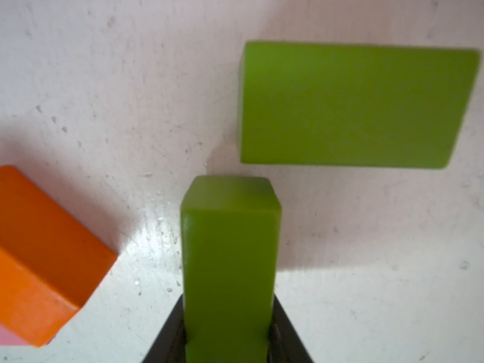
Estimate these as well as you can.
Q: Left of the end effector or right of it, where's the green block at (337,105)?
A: Right
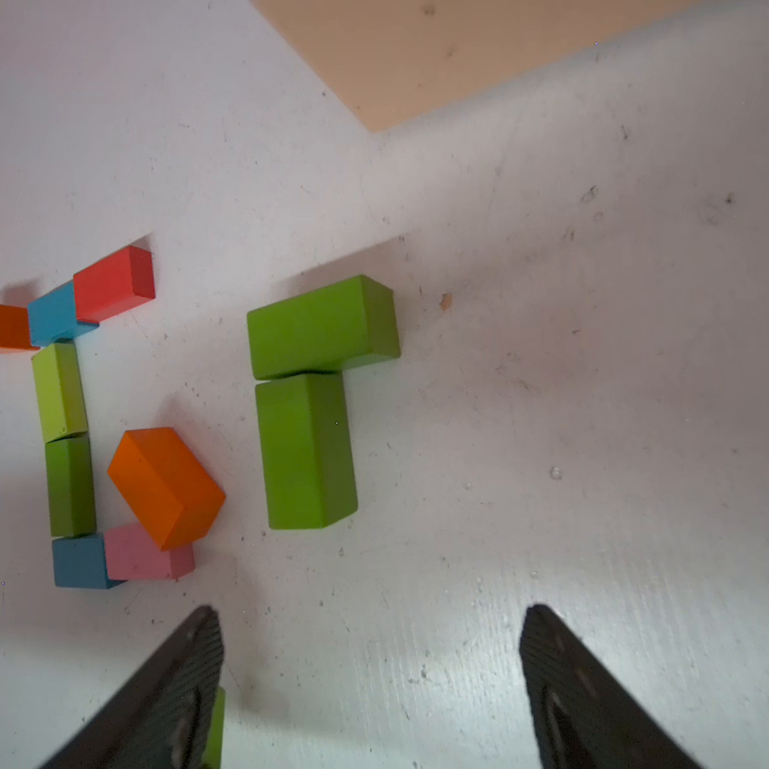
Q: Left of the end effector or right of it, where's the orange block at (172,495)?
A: Left
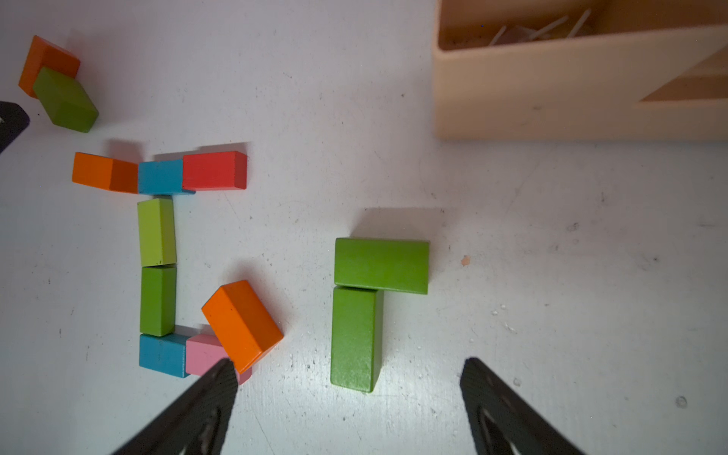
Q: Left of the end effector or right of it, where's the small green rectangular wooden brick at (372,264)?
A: Right
